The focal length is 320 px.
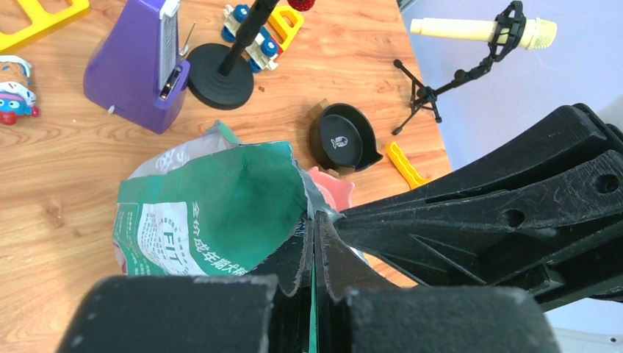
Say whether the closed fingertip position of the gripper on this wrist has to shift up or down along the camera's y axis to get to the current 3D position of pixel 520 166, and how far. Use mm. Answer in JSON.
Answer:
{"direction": "up", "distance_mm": 23}

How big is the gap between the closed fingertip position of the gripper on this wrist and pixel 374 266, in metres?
0.478

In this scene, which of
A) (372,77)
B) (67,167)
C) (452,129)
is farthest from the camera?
(452,129)

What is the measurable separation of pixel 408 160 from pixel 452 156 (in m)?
0.199

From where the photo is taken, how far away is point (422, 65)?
875 millimetres

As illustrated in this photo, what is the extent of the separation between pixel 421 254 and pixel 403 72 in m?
0.708

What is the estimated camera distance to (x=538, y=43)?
1.733ft

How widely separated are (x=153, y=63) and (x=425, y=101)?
0.579m

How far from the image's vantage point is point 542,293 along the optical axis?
146 millimetres

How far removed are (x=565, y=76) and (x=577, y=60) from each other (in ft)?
0.103

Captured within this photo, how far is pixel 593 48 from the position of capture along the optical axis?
1.949 feet

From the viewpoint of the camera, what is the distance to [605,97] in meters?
0.592

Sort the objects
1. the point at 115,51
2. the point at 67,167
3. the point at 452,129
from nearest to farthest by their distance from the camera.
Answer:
the point at 115,51 → the point at 67,167 → the point at 452,129

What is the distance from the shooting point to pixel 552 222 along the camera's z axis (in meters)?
0.121

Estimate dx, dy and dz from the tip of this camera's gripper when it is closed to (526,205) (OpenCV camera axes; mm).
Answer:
(88, -7, -20)

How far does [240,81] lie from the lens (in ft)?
1.680

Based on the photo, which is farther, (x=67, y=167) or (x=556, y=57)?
(x=556, y=57)

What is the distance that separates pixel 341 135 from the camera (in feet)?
1.958

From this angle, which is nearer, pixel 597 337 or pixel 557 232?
pixel 557 232

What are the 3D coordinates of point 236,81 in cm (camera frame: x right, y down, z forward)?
(-13.0, -15.7, 50.8)

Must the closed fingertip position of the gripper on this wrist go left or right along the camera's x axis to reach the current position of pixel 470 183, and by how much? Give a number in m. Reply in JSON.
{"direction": "right", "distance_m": 0.073}

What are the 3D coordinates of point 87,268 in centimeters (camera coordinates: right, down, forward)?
(-26.7, 10.3, 36.5)

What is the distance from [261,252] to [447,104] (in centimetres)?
79.9

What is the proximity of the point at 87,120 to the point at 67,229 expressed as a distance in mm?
138

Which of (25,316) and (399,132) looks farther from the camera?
(399,132)

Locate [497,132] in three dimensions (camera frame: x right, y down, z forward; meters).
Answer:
(0.426, -0.111, 0.748)

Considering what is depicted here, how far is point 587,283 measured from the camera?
13.4 cm
